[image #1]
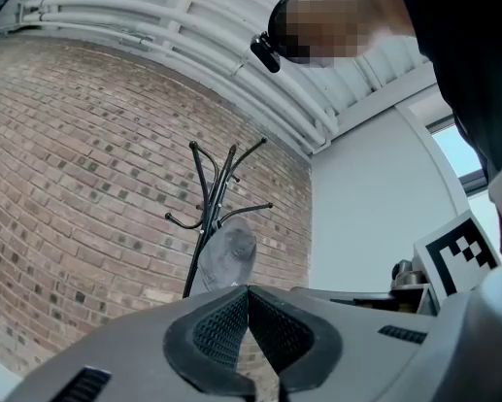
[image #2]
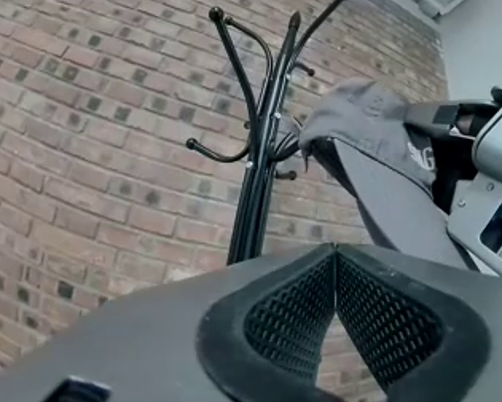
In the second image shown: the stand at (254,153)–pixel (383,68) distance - 85.7 cm
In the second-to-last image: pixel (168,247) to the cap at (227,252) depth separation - 29.6 cm
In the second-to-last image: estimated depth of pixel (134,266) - 45.8 cm
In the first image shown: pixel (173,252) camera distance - 57.1 cm
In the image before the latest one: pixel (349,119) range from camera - 128.4 cm
